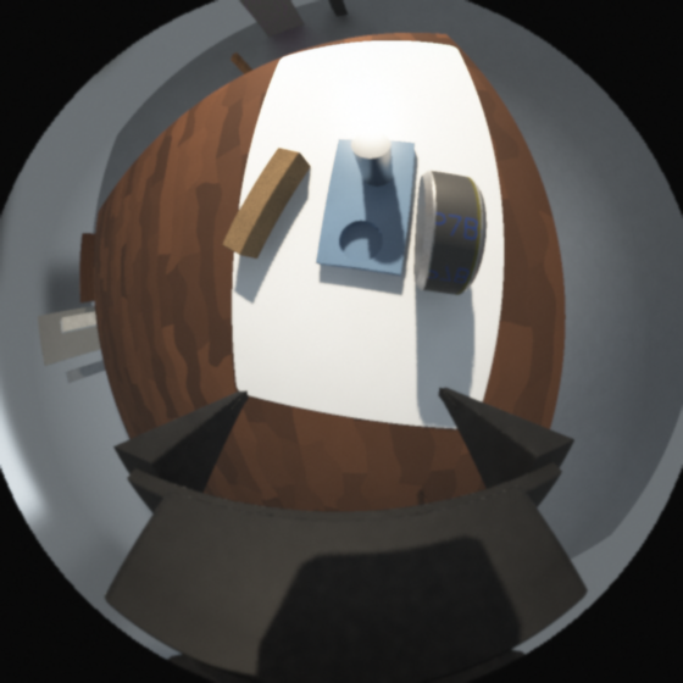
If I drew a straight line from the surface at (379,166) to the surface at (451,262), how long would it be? 9 cm
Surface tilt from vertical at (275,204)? 1 degree
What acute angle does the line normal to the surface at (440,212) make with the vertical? 3 degrees
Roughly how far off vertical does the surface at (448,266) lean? 47 degrees
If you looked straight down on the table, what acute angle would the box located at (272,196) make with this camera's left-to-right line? 59 degrees
